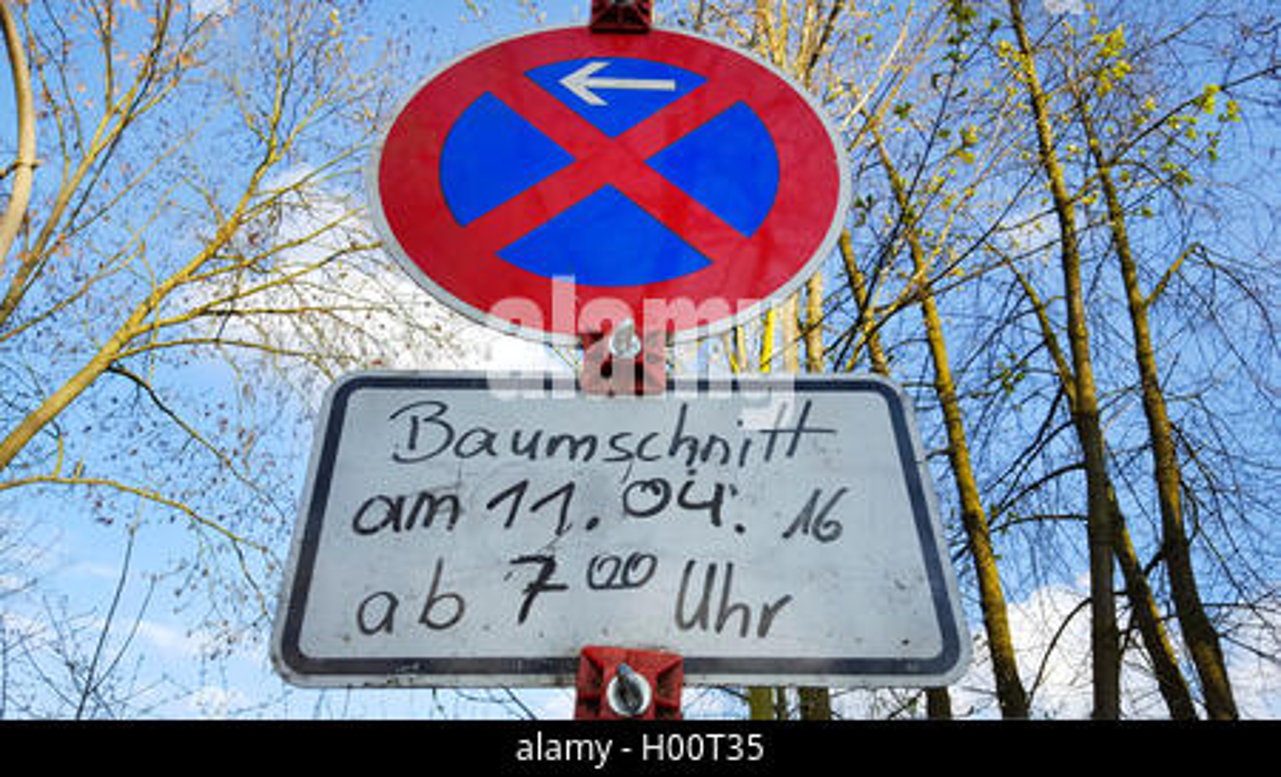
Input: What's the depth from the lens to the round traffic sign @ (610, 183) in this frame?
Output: 35.8 inches
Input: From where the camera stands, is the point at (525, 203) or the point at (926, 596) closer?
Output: the point at (926, 596)
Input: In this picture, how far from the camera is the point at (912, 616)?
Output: 27.6 inches
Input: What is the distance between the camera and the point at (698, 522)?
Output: 28.8 inches
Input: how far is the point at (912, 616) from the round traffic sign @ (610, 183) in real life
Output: 17.6 inches
